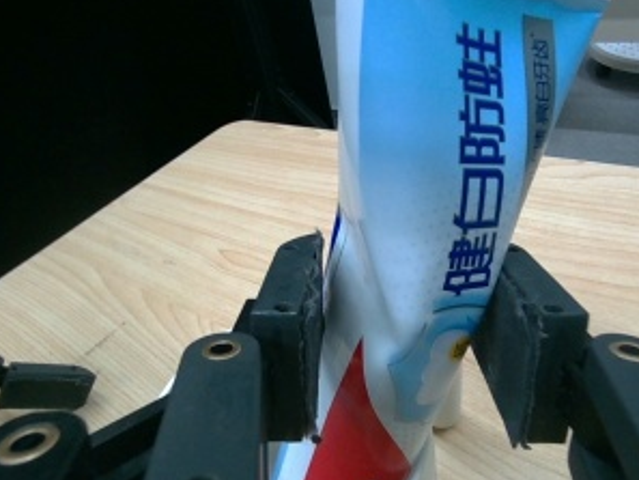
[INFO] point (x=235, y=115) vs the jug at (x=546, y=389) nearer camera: Jug not visible
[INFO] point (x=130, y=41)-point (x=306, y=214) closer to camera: Point (x=306, y=214)
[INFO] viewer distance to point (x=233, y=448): 2 inches
